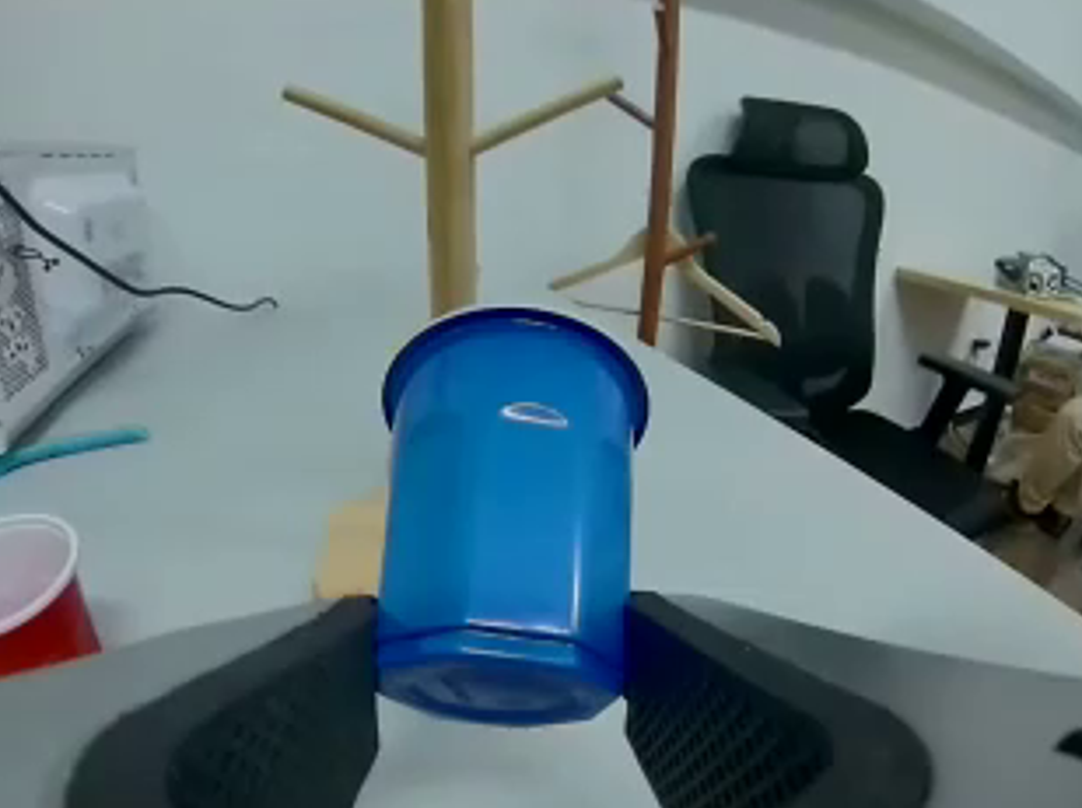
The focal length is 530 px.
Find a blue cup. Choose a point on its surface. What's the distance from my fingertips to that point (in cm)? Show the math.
Where the fingertips would meet: pixel (533, 583), depth ≈ 11.0 cm
Blue cup: pixel (505, 501), depth ≈ 9.4 cm
Ahead = object depth - fingertip depth = 9.4 - 11.0 = -1.6 cm
Right of the fingertips ≈ -0.6 cm
Down from the fingertips ≈ -2.4 cm
Total distance = √(ahead² + right² + down²) = √((-1.6)² + (-0.6)² + (-2.4)²) = 2.9 cm
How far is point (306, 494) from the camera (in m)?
0.34
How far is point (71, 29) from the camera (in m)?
0.68
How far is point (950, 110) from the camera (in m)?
1.31
